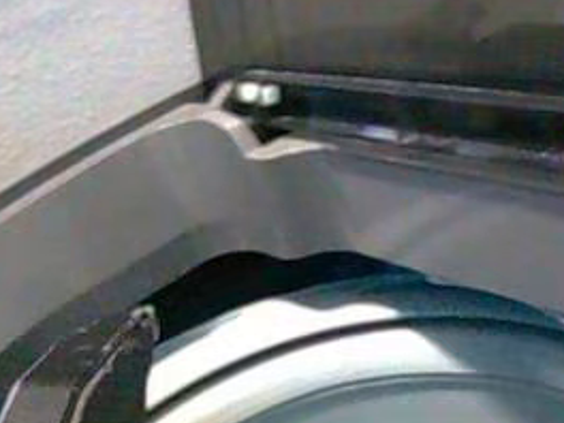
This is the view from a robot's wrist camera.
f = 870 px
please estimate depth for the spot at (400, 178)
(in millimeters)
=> 411 millimeters
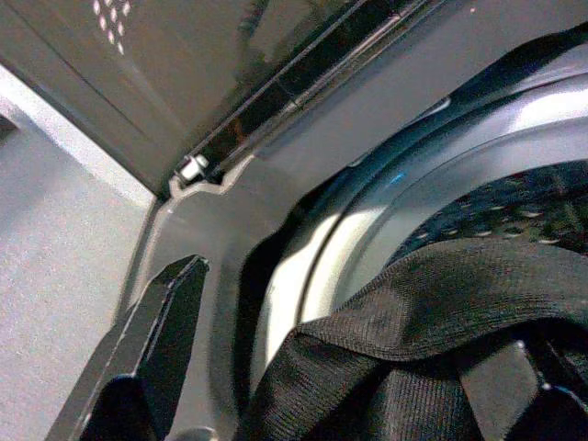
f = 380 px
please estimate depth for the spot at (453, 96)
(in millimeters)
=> 298 millimeters
